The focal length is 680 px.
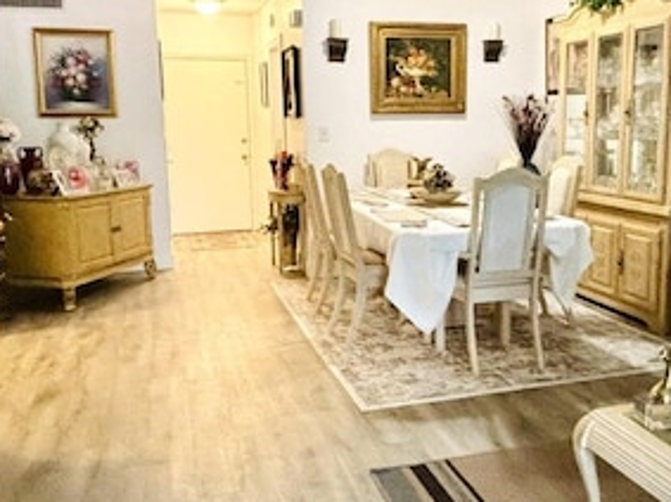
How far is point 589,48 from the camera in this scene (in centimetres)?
433

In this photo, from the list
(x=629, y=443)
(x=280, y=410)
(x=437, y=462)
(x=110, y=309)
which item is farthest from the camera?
(x=110, y=309)

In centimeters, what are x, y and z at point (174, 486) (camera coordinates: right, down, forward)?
(-55, 81, 244)

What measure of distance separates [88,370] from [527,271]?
2.29 metres

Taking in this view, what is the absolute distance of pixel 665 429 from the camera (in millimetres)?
1775

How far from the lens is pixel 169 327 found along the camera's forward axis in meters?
4.31

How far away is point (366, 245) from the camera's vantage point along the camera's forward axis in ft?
13.2

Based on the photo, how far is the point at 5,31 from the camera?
543 cm

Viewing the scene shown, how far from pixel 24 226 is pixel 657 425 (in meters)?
4.18

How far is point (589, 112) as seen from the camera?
14.3ft

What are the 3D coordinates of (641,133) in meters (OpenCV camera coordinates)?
(1.87, -0.72, 3.96)

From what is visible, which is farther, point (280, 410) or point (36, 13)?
point (36, 13)

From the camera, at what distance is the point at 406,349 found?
3.69 m

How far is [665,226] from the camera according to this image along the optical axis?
3.70 meters

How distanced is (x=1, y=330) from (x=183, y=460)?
2.29m

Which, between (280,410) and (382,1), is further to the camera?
(382,1)

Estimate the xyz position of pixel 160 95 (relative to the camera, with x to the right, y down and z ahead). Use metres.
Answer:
(-1.44, -1.31, 5.78)

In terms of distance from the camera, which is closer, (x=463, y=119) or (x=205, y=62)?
(x=463, y=119)

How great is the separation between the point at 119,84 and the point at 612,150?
3.86 meters

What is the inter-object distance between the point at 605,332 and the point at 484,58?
2637mm

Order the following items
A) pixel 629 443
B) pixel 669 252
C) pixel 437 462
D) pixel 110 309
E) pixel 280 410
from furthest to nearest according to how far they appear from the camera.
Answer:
pixel 110 309 → pixel 669 252 → pixel 280 410 → pixel 437 462 → pixel 629 443

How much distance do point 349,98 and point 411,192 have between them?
49.5 inches

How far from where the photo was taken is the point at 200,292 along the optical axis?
517cm
